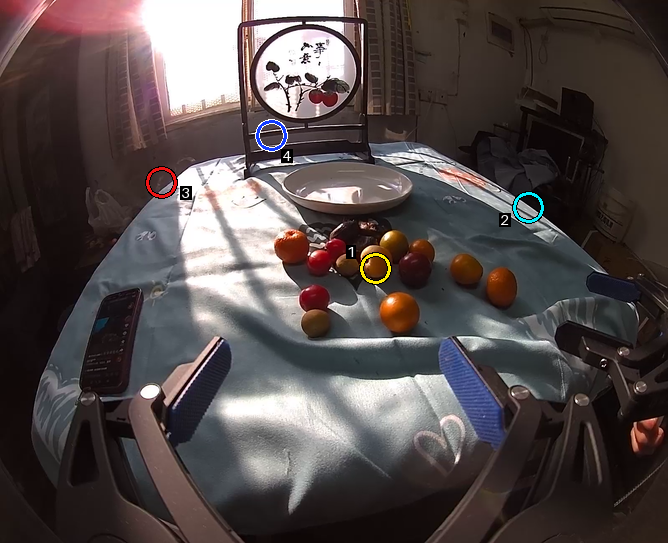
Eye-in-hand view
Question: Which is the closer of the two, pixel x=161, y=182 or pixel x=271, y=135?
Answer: Pretty sure it's pixel x=271, y=135.

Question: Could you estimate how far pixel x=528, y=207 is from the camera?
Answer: Somewhere near 47.8 cm.

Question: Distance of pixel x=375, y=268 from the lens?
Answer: About 29.3 cm.

